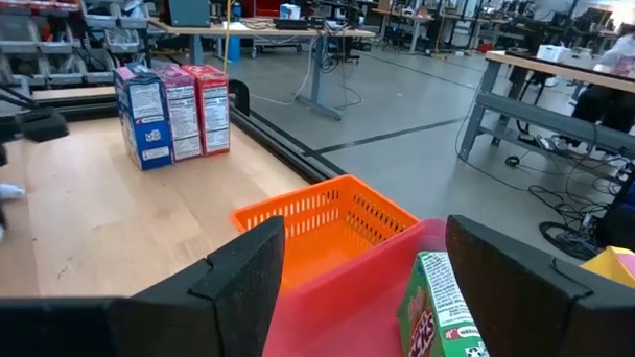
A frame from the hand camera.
| L/R offset from the gripper to the green cereal box at x=438, y=329 | Right by 0.053m |
| TCP approach offset of the orange tray at x=343, y=219 | 0.258m |
| remaining end effector advance to the green cereal box at x=438, y=329 | 0.059m |
